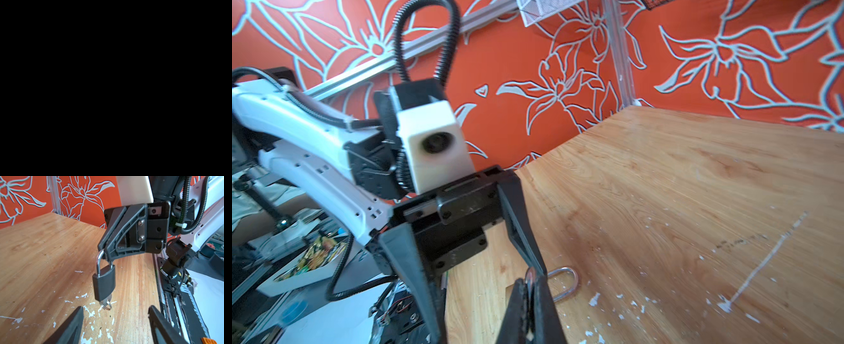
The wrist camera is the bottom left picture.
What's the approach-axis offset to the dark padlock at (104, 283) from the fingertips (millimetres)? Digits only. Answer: 13
